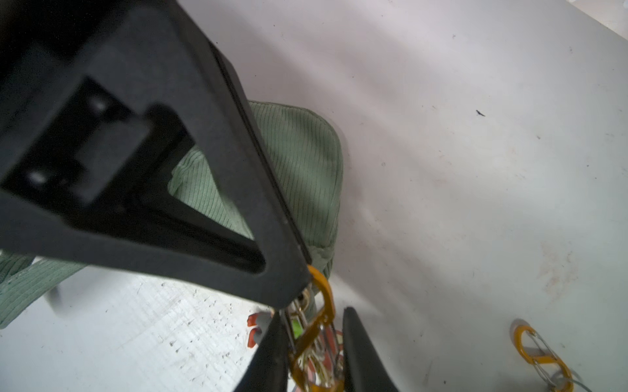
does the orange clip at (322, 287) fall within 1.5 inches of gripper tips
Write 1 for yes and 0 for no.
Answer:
1
